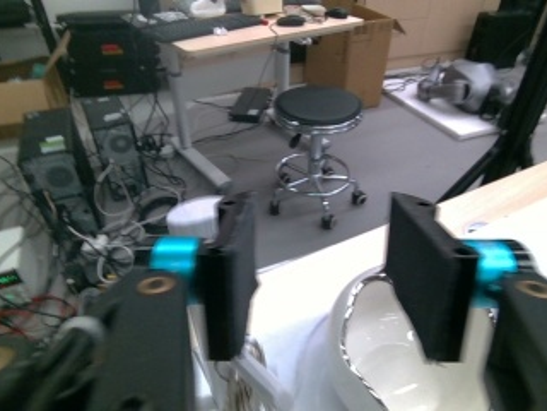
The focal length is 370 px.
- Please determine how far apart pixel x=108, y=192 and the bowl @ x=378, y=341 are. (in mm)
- It's about 1535mm.
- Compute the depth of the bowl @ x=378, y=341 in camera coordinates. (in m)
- It's about 0.328m away.
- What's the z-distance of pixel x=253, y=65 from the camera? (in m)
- Close to 1.925m.
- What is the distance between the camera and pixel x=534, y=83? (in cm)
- Close to 119.4cm.
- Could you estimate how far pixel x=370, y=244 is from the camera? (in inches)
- Estimated at 19.5in.
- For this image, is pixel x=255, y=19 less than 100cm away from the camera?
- no
